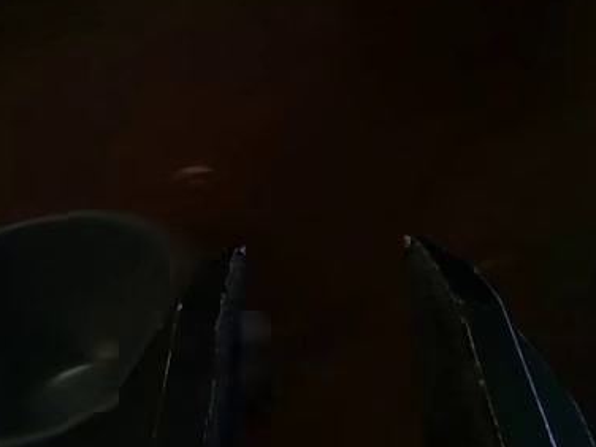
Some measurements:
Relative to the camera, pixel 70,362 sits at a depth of 239 mm.
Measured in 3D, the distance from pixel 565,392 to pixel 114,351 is 193 mm.
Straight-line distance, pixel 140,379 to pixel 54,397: 172 mm.
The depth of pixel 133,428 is 73 mm.
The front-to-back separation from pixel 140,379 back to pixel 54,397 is 153 mm.
